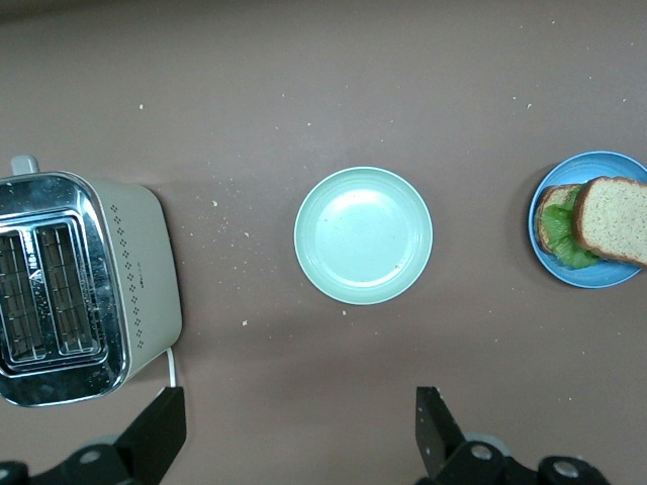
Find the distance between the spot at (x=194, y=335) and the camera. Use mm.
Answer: 594 millimeters
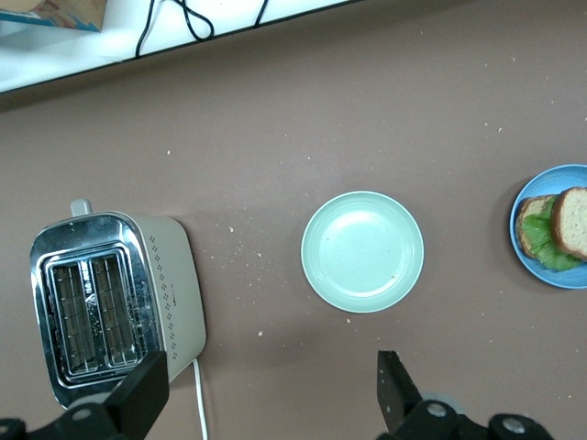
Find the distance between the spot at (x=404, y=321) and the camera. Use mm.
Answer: 591 millimeters
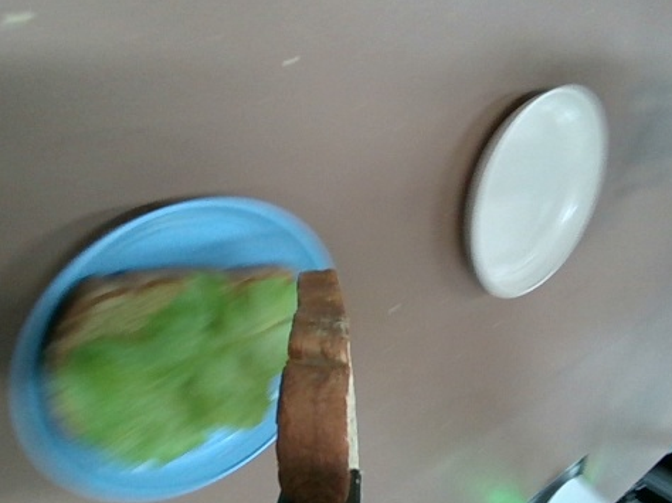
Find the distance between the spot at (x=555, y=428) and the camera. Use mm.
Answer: 768 millimeters
